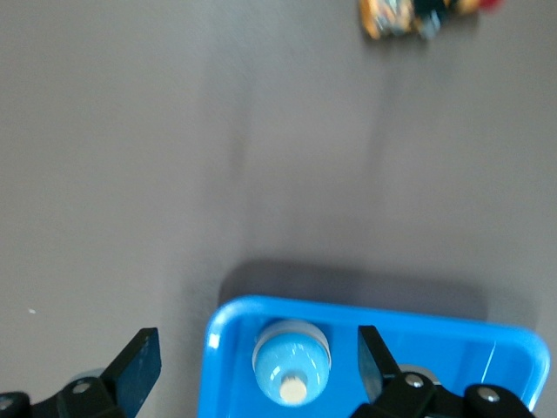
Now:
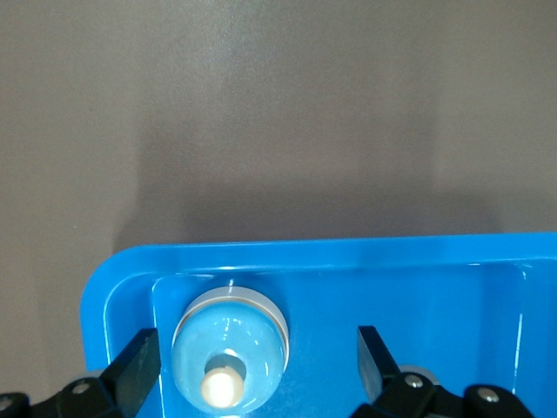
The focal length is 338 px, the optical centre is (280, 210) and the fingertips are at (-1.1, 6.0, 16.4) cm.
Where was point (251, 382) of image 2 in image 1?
[310, 387]
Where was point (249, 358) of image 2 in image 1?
[310, 373]
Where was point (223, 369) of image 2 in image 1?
[293, 379]
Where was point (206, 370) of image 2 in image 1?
[283, 378]
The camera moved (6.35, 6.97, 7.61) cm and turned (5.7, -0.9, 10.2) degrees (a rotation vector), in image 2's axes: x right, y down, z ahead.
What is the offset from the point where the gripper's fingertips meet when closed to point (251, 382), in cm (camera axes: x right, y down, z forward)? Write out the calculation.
Same point in image 1: (310, 387)
Lens distortion: small
Without the rotation = (310, 387) rotated by (-5.7, 0.9, -10.2) degrees = (353, 423)
Disparity in x = 353 - 251 = 102 px
Pixels from centre = 353 - 280 = 73 px
Depth = (focal length × move right - pixels from centre × move ahead) / disparity = (338 × 6.35 - 73 × 7.61) / 102 = (2146.3 - 555.53) / 102 = 1590.77 / 102 = 15.6 cm
Right of the camera = (x - centre x) × depth / focal length = (251 - 280) × 15.6 / 338 = -1.3 cm
Down from the camera = (y - centre y) × depth / focal length = (382 - 210) × 15.6 / 338 = 7.9 cm
From the fingertips = (right, down, depth) - fingertips = (-1.3, 7.9, 15.6) - (-1.1, 6.0, 16.4) = (-0.2, 1.9, -0.8) cm
Would the fingertips close on that exact spot? no
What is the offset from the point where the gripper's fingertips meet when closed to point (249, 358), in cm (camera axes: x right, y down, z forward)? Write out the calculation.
Same point in image 1: (310, 373)
Lens distortion: small
Without the rotation = (310, 373) rotated by (-5.7, 0.9, -10.2) degrees = (350, 408)
Disparity in x = 350 - 249 = 101 px
Pixels from centre = 350 - 280 = 70 px
Depth = (focal length × move right - pixels from centre × move ahead) / disparity = (338 × 6.35 - 70 × 7.61) / 101 = (2146.3 - 532.7) / 101 = 1613.6 / 101 = 16.0 cm
Right of the camera = (x - centre x) × depth / focal length = (249 - 280) × 16.0 / 338 = -1.5 cm
Down from the camera = (y - centre y) × depth / focal length = (358 - 210) × 16.0 / 338 = 7.0 cm
From the fingertips = (right, down, depth) - fingertips = (-1.5, 7.0, 16.0) - (-1.1, 6.0, 16.4) = (-0.4, 1.0, -0.4) cm
Would the fingertips close on that exact spot? maybe
